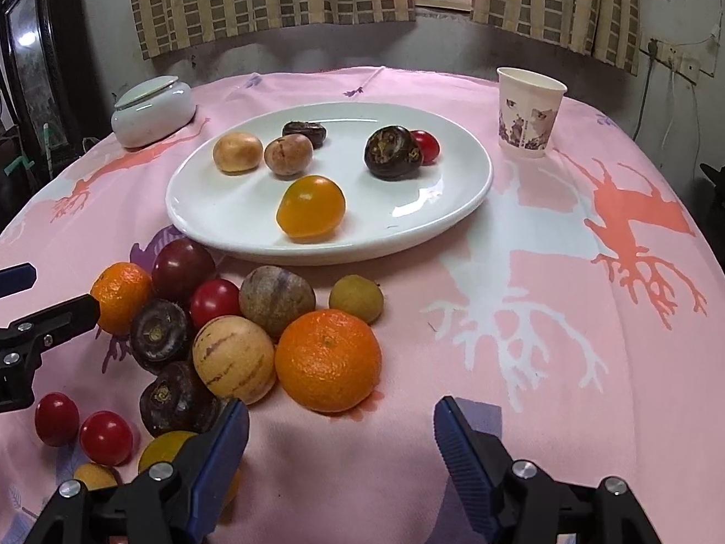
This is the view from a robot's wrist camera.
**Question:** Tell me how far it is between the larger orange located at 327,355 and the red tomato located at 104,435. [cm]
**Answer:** about 11.7 centimeters

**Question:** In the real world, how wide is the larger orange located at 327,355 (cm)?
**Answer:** about 4.4 centimeters

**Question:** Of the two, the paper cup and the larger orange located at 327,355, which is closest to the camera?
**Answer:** the larger orange

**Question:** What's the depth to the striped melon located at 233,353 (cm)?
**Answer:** about 13.1 centimeters

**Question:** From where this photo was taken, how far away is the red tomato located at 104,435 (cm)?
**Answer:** about 12.6 centimeters

